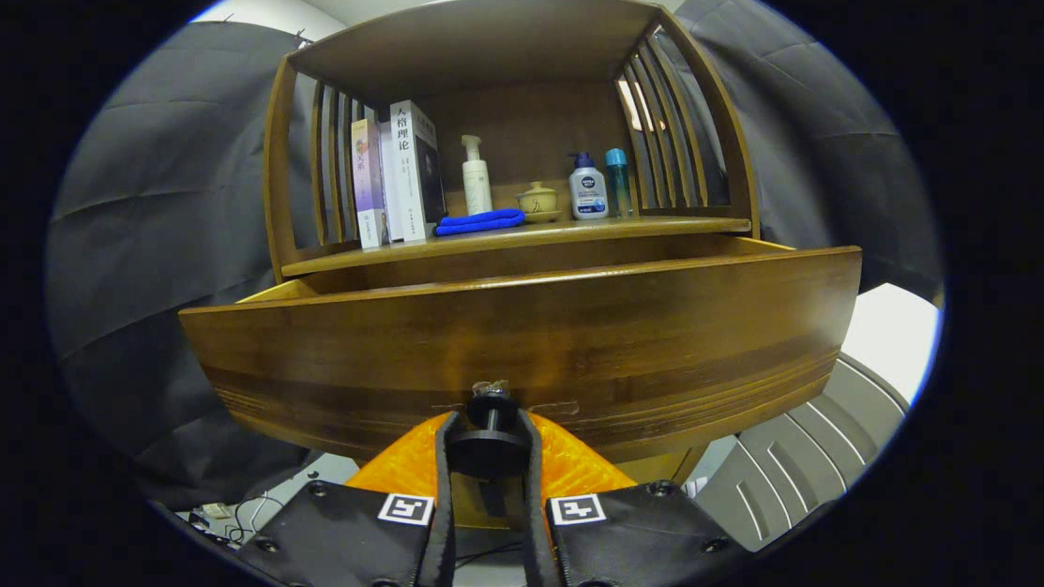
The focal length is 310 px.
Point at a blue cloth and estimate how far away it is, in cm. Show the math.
Position in the image: (493, 219)
Edge pixels: (436, 227), (524, 216)
Size in pixels = √((524 - 436)² + (227 - 216)²) = 89 px
Physical size ≈ 13.7 cm
Distance from the camera = focal length × physical size / size in pixels = 310 × 13.7 / 89 = 47.7 cm
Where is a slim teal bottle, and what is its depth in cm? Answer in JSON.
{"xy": [614, 157], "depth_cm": 46.6}
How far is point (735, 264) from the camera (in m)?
0.11
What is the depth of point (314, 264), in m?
0.31
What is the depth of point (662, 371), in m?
0.13
